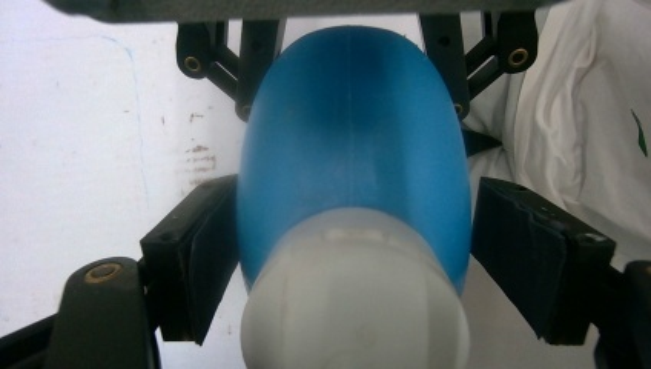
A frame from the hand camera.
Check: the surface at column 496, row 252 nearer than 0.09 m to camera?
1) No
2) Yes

1

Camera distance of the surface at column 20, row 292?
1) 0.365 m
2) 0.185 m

1

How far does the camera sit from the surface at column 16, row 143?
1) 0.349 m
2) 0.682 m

1

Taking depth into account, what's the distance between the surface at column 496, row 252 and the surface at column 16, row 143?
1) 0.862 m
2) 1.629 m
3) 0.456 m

3

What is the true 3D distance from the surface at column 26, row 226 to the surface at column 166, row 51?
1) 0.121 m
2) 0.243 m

2

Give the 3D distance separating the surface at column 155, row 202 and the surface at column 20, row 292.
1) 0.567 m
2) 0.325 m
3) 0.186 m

3

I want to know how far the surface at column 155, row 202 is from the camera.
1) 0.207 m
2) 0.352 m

2

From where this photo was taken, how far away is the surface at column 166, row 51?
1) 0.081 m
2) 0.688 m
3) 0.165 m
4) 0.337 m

4

